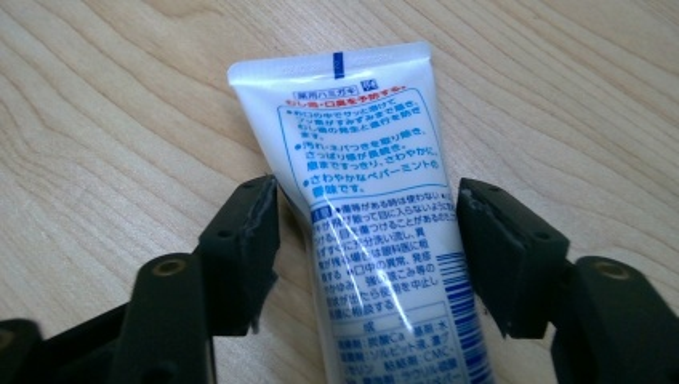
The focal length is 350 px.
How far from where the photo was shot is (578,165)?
4.48 inches

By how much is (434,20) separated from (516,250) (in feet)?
0.293

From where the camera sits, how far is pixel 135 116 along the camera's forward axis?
114mm

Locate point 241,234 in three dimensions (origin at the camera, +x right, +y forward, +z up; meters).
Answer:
(-0.019, 0.066, -0.008)

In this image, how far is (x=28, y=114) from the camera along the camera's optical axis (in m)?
0.114

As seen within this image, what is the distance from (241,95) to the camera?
9.1 centimetres

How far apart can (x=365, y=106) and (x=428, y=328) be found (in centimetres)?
5.4

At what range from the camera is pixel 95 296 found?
0.106 m

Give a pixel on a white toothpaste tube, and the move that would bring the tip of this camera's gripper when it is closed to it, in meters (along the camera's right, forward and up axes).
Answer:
[369,208], offset (-0.002, -0.029, 0.003)

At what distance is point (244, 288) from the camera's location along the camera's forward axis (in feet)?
0.221

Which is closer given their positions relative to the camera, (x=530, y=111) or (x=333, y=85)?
(x=333, y=85)

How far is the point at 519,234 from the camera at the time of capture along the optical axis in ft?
0.217

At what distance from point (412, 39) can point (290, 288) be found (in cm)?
9.2

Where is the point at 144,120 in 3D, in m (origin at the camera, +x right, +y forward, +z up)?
(-0.064, 0.114, 0.023)

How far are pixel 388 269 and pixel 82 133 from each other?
0.107 meters

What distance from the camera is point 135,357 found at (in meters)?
0.045

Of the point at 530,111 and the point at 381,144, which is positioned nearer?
the point at 381,144
